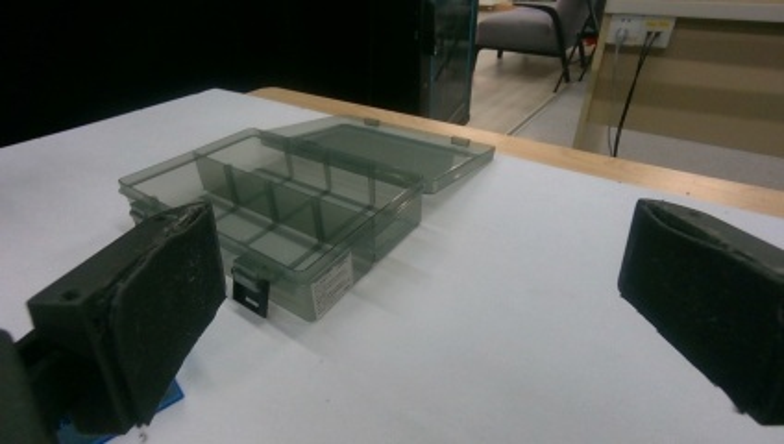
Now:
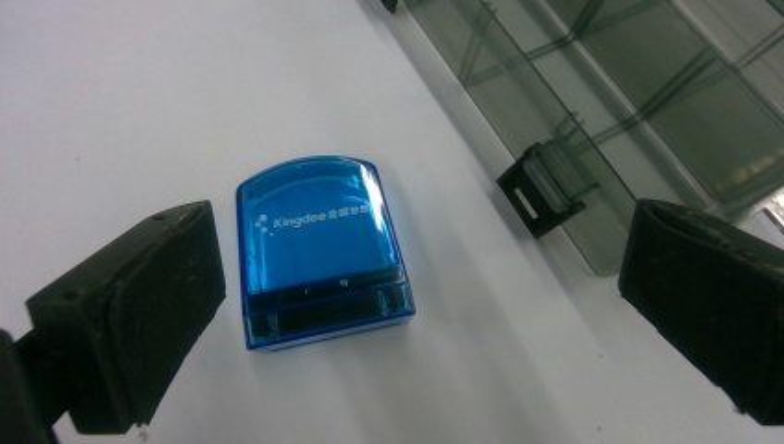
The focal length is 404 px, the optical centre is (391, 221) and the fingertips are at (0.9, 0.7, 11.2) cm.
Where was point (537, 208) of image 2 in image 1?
[256, 299]
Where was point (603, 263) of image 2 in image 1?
[311, 313]
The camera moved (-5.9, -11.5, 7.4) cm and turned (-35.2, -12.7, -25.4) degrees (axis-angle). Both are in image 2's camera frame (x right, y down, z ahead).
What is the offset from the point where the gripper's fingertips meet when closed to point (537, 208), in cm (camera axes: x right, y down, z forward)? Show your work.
Match in image 1: (256, 299)
Lens distortion: small
Without the rotation = (256, 299) rotated by (35.2, 12.7, 25.4) degrees = (378, -3)
Disparity in y = -3 - 208 = -211 px
Pixels from centre = -3 - 221 = -224 px
Depth = (focal length × move down - pixels from centre × move ahead) / disparity = (404 × (-11.5) - (-224) × 7.4) / (-211) = (-4646 - (-1657.6)) / (-211) = -2988.4 / (-211) = 14.2 cm
Right of the camera = (x - centre x) × depth / focal length = (537 - 391) × 14.2 / 404 = 5.1 cm
Down from the camera = (y - centre y) × depth / focal length = (208 - 221) × 14.2 / 404 = -0.5 cm
From the fingertips = (right, down, depth) - fingertips = (5.1, -0.5, 14.2) - (0.9, 0.7, 11.2) = (4.2, -1.2, 3.0) cm
Between the fingers? no
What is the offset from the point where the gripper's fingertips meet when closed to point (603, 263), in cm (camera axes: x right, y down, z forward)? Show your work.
Match in image 1: (311, 313)
Lens distortion: small
Without the rotation = (311, 313) rotated by (35.2, 12.7, 25.4) degrees = (424, 37)
Disparity in y = 37 - 263 = -226 px
Pixels from centre = 37 - 221 = -184 px
Depth = (focal length × move down - pixels from centre × move ahead) / disparity = (404 × (-11.5) - (-184) × 7.4) / (-226) = (-4646 - (-1361.6)) / (-226) = -3284.4 / (-226) = 14.5 cm
Right of the camera = (x - centre x) × depth / focal length = (603 - 391) × 14.5 / 404 = 7.6 cm
Down from the camera = (y - centre y) × depth / focal length = (263 - 221) × 14.5 / 404 = 1.5 cm
From the fingertips = (right, down, depth) - fingertips = (7.6, 1.5, 14.5) - (0.9, 0.7, 11.2) = (6.7, 0.8, 3.3) cm
Between the fingers? no
